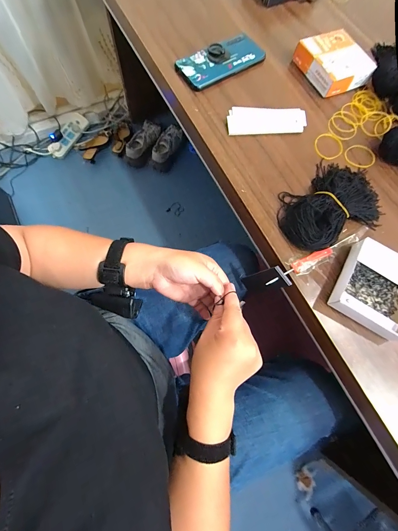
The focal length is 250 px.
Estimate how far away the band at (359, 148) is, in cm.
41.7
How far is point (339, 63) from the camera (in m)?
0.440
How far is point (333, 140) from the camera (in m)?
0.420
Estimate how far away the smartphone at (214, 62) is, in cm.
45.4
